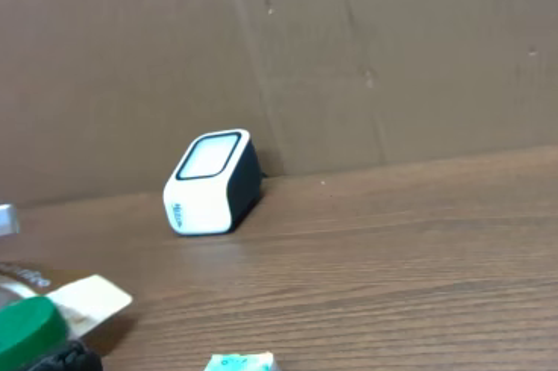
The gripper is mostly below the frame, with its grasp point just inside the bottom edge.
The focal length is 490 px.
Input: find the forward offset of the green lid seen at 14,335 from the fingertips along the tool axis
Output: 0.187 m
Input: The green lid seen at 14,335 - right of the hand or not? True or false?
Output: False
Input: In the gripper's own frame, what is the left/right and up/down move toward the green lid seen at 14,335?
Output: Left: 0.231 m; down: 0.158 m
